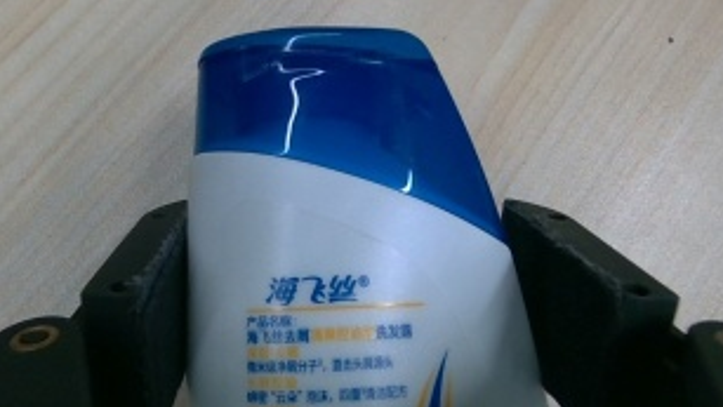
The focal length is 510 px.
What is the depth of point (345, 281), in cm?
7.4
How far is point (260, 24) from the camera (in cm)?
12.0
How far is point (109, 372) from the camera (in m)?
0.066
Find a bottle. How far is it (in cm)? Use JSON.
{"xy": [337, 309], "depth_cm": 7.3}
